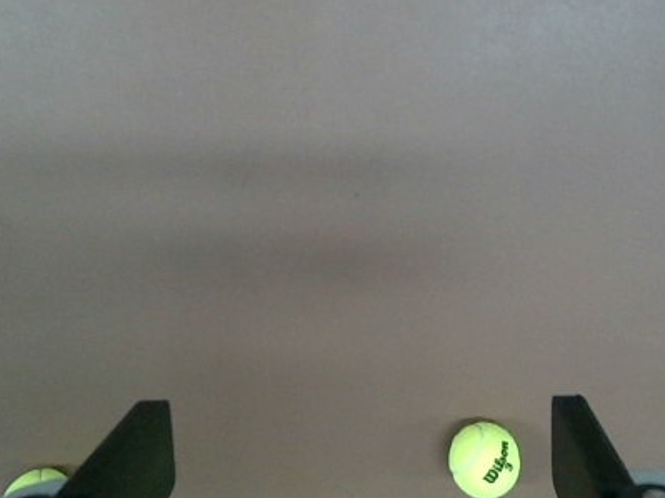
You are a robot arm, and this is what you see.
the ball near (482, 460) aperture needed ... 7 cm.
the ball near (482, 460) z-depth ... 59 cm.
